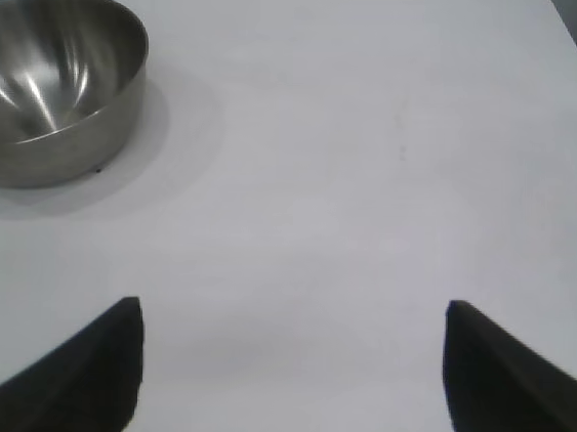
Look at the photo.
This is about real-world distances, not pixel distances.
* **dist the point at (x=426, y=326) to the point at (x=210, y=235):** 16.8 cm
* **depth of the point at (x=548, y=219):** 40.2 cm
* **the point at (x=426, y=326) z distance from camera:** 34.9 cm
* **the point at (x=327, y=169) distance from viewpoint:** 43.8 cm
